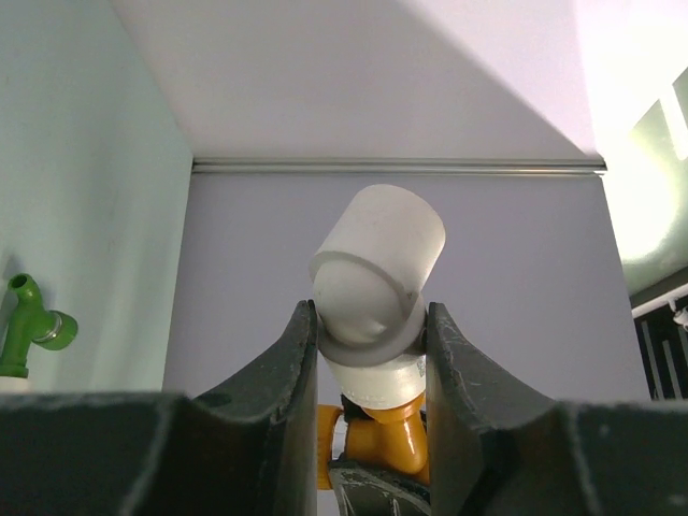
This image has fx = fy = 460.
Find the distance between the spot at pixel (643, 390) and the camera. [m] about 0.914 metres
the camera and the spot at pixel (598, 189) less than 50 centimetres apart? no
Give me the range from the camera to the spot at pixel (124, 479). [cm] about 3.8 centimetres
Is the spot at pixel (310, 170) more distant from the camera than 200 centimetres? no
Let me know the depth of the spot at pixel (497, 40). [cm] about 74.8 centimetres
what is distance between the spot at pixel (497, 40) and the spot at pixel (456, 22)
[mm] about 85 millimetres
